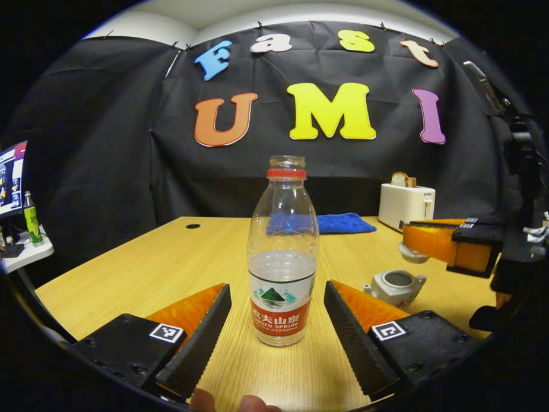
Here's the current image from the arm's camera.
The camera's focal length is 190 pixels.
Q1. Say the depth of pixel (x=174, y=124). Use metres. Tell me briefly.
A1. Close to 0.711 m.

Q2. Estimate, in the real 3D scene, the distance from pixel (x=313, y=266) to pixel (x=361, y=139). Use metres. Tell me briefly.
A2. Just about 0.640 m.

Q3. distance camera pixel (x=426, y=184)
Use metres. Tell me briefly.
A3. Roughly 0.610 m from the viewpoint.

Q4. Depth of pixel (x=361, y=139) from the viewer in metres? Tell me briefly.
A4. It's about 0.604 m away.

